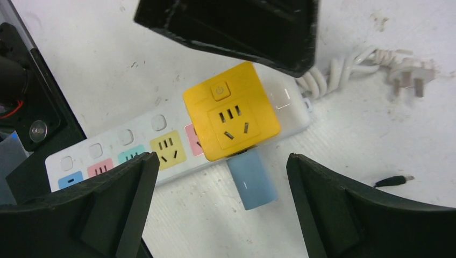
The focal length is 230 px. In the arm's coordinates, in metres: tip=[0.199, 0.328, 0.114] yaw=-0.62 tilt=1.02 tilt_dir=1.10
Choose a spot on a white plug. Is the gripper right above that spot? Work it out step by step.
White plug: at (412, 72)
Where the gripper would land: (228, 157)
Error right in the picture ~ 0.155 m
Error up in the picture ~ 0.077 m
Picture right, in the arm's axes = (cos(yaw), sin(yaw)) = (cos(-0.62), sin(-0.62)) = (0.814, -0.581)
Picture up, in the arm's axes = (-sin(yaw), cos(yaw)) = (0.581, 0.814)
Move = error right * picture right + error up * picture up = 0.155 * (0.814, -0.581) + 0.077 * (0.581, 0.814) = (0.171, -0.027) m
Target = tip + move = (0.199, 0.328) + (0.171, -0.027) = (0.370, 0.301) m
Distance to move = sqrt(0.171**2 + (-0.027)**2) = 0.173 m
Lined up (within 0.02 m)? 0.173 >= 0.02, so no
